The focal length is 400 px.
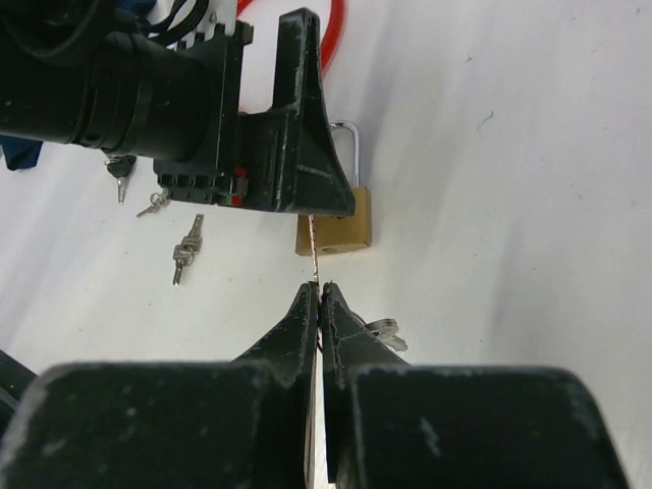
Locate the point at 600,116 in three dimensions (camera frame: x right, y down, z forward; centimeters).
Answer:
(17.1, -8.0, 24.4)

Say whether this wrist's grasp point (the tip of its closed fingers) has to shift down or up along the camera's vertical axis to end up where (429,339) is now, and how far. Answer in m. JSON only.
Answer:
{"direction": "down", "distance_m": 0.042}

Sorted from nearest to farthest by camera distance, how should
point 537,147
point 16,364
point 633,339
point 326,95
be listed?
point 633,339
point 537,147
point 326,95
point 16,364

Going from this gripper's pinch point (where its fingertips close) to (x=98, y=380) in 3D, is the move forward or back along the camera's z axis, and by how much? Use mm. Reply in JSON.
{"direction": "back", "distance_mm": 116}

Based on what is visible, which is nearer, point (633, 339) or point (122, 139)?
point (122, 139)

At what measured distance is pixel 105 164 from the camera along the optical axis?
486 mm

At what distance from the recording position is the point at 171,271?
37.2 cm

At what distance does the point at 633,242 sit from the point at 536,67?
0.138 meters

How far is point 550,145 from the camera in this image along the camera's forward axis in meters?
0.253

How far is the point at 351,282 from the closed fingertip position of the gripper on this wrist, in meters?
0.136

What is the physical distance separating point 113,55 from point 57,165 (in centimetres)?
47.7

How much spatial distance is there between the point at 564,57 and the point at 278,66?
20.1 cm

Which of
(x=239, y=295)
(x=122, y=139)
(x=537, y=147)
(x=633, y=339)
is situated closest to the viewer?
(x=122, y=139)

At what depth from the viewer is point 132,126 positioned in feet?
0.579

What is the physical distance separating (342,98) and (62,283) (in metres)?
0.371

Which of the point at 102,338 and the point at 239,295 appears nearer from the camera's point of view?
the point at 239,295

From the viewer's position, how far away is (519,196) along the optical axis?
0.823 ft

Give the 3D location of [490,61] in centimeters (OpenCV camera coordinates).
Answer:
(12.2, -13.6, 29.2)

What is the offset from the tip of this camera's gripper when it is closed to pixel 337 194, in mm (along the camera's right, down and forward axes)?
(9, -49, 96)

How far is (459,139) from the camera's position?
283 millimetres

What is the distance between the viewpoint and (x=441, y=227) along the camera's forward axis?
26.7 cm

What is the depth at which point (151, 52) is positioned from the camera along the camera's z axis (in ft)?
0.588

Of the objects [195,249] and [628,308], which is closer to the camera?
[628,308]

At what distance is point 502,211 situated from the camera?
252 mm

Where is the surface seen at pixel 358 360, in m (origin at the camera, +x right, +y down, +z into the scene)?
(0.006, 0.023, 0.079)

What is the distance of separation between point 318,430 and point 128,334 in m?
0.355

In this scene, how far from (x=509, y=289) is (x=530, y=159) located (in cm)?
8.7
